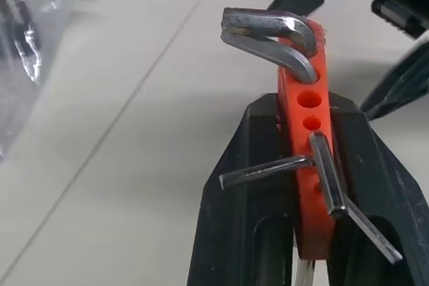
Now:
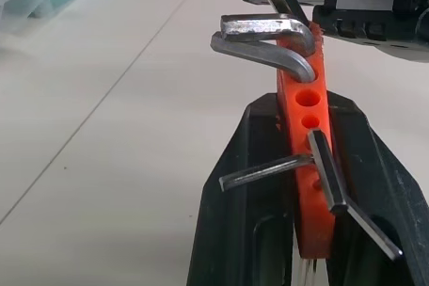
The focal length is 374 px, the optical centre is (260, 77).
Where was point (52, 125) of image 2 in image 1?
[127, 70]
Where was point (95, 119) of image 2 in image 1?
[164, 61]
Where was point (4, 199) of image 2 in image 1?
[96, 130]
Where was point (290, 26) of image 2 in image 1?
moved
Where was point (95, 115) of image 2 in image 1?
[163, 58]
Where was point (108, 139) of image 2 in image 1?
[178, 78]
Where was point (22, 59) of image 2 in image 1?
[94, 18]
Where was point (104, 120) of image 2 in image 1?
[172, 62]
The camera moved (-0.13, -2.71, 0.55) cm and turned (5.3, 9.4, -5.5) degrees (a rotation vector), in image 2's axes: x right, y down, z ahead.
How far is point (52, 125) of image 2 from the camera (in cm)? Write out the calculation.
Same point in image 1: (127, 70)
Lens distortion: small
Corrected for the turn = (127, 70) rotated by (-5.3, -9.4, 5.5) degrees = (52, 89)
Disparity in y = 89 - 125 = -36 px
Pixels from centre = 89 - 77 = 12 px
Depth = (focal length * move down - pixels from centre * move ahead) / disparity = (374 * (-2.71) - 12 * 0.55) / (-36) = (-1013.54 - 6.6) / (-36) = -1020.14 / (-36) = 28.3 cm
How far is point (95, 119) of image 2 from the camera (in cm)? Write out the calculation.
Same point in image 1: (164, 61)
Lens distortion: small
Corrected for the turn = (164, 61) rotated by (-5.3, -9.4, 5.5) degrees = (96, 83)
Disparity in y = 83 - 119 = -36 px
Pixels from centre = 83 - 77 = 6 px
Depth = (focal length * move down - pixels from centre * move ahead) / disparity = (374 * (-2.71) - 6 * 0.55) / (-36) = (-1013.54 - 3.3) / (-36) = -1016.84 / (-36) = 28.2 cm
